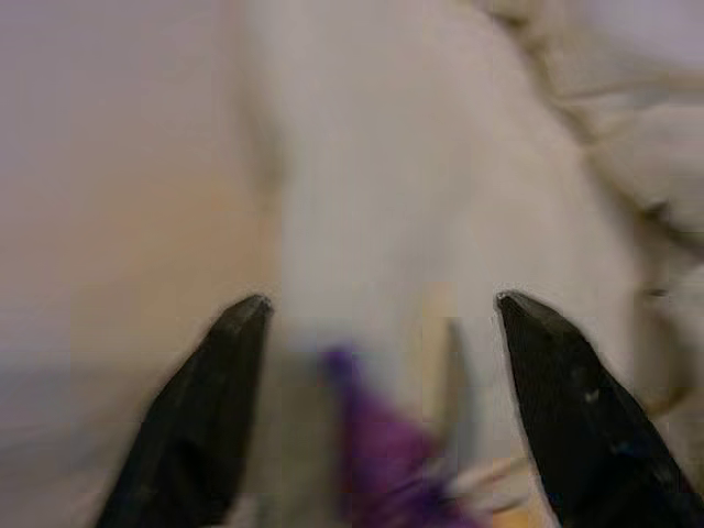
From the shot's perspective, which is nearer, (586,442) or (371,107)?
(586,442)

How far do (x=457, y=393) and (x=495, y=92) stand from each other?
14.5 cm

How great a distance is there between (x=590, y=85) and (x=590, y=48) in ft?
0.053

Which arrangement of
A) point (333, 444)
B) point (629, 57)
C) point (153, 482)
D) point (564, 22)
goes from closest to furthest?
point (153, 482) < point (333, 444) < point (629, 57) < point (564, 22)

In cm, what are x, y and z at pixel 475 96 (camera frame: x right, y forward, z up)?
(5.4, 20.7, 7.7)

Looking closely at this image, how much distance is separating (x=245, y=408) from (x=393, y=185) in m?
0.097

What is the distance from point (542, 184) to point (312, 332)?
0.402 feet

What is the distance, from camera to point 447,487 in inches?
5.40

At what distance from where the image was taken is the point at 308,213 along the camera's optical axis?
14.3 cm

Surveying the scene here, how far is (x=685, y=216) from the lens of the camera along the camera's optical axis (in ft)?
0.581

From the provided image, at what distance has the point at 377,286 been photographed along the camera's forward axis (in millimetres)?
141

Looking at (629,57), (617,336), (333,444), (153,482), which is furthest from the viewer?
(629,57)

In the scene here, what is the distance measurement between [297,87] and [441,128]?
60mm

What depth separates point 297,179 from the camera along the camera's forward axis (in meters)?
0.148

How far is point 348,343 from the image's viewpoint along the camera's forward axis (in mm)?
132

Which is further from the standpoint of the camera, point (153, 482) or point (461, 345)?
point (461, 345)

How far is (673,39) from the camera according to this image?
0.190m

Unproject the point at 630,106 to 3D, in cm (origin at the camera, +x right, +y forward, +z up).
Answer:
(12.1, 19.9, 7.0)

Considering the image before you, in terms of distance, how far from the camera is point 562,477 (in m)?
0.077

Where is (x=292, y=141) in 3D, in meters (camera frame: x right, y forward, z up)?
(-0.022, 0.155, 0.042)

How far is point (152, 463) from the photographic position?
0.065m

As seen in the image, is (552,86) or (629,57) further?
(552,86)

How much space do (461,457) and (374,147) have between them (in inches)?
4.27
